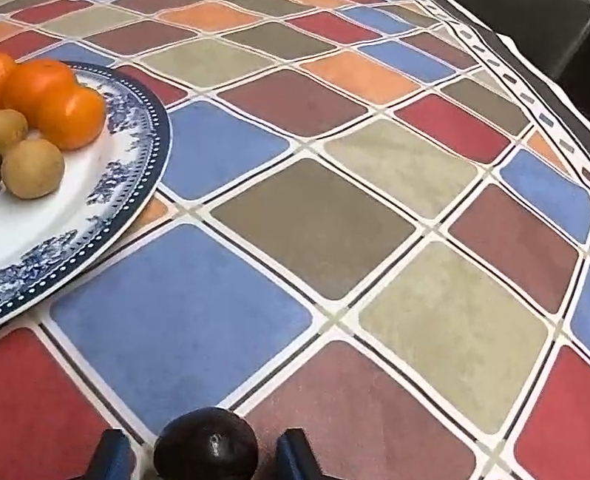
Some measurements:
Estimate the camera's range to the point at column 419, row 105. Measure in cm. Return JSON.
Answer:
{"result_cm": 29.7}
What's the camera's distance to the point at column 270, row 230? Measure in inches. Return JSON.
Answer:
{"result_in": 7.3}
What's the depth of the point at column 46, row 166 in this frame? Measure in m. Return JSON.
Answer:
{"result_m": 0.166}
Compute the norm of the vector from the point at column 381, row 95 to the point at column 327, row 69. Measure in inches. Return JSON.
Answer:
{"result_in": 1.7}
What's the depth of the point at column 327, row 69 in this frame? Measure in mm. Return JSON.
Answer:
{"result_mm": 310}
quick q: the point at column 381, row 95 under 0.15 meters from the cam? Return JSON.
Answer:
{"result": false}
